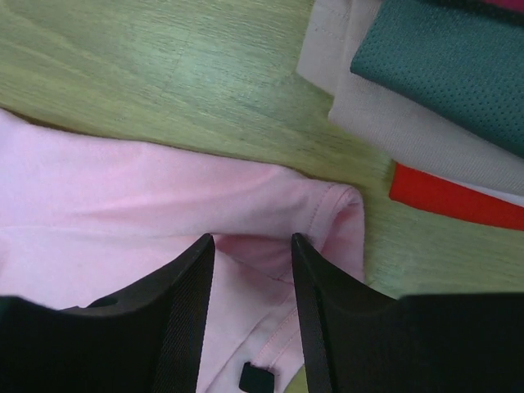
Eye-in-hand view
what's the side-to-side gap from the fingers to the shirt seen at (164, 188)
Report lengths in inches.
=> left by 1.7 in
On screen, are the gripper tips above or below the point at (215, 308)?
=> above
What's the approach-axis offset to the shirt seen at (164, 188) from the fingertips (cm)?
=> 2.7 cm
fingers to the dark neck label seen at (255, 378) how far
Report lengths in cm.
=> 8.0 cm
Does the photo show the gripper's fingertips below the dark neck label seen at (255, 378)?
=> no
